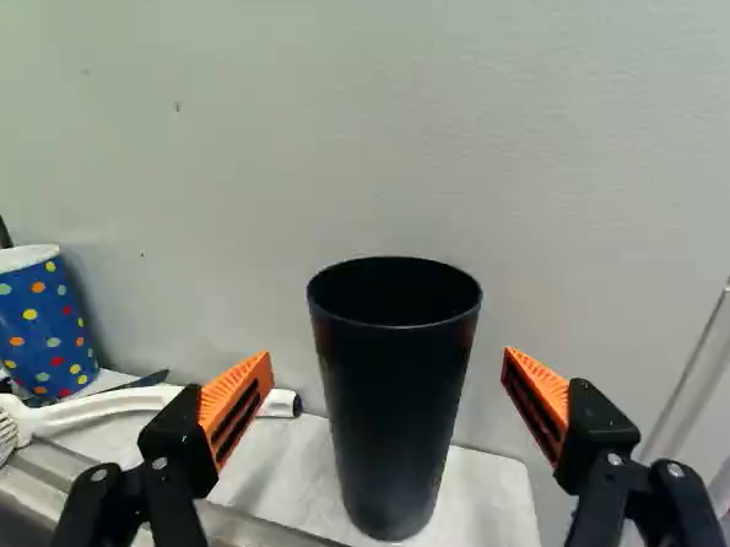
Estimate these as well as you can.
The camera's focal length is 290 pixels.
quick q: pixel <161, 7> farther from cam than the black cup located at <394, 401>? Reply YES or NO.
YES
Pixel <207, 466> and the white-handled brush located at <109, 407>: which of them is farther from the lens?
the white-handled brush located at <109, 407>
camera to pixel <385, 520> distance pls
approx. 16.7 cm
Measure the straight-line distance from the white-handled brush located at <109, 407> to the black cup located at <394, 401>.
approx. 29.5 cm
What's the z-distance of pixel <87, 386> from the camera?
approx. 31.9 cm
